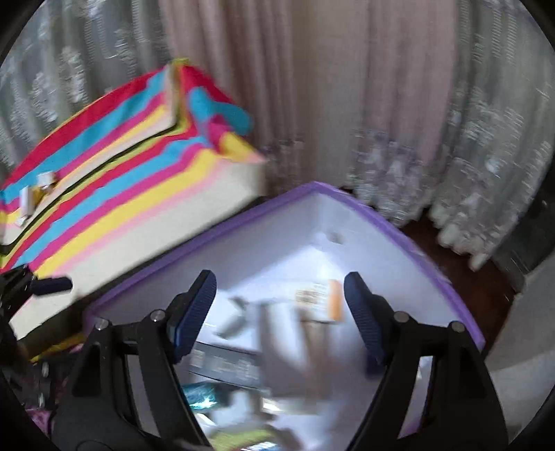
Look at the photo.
[request] From this vantage point, how far off is the spot at pixel (263, 278)? Roughly is fine. Don't use digits.
[reply] twenty-seven centimetres
[request] If I'm looking through this camera, how far away is the spot at pixel (240, 213)? Roughly is fine. Don't use digits.
[reply] twenty-four centimetres
[request] How far into the scene is the spot at pixel (334, 218), counting from the camera? Roughly is fine. Don't use digits.
[reply] twenty-six centimetres
[request] For this image, determine the depth of the spot at pixel (197, 269). Roughly is fine. Don't use digits.
[reply] twenty-one centimetres
